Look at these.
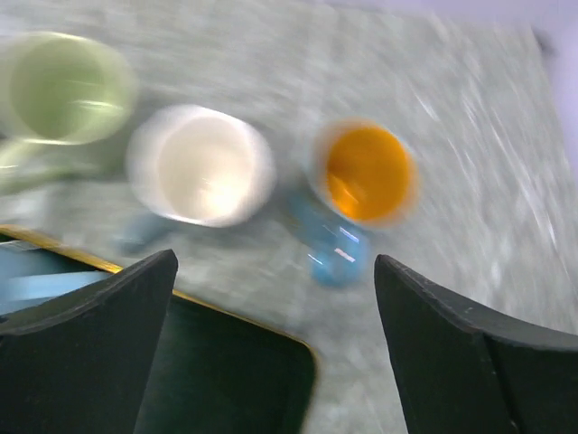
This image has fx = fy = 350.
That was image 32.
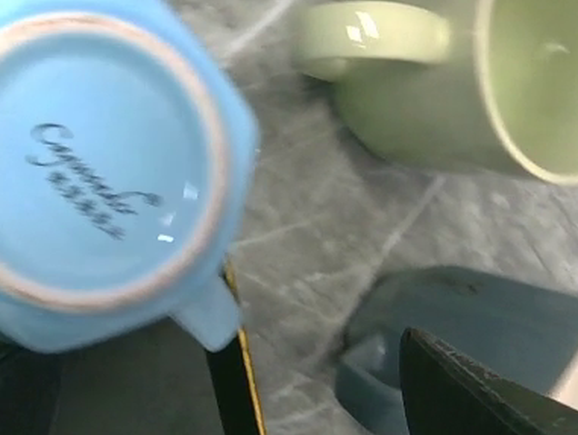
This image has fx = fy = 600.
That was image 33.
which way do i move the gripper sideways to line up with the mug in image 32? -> Left
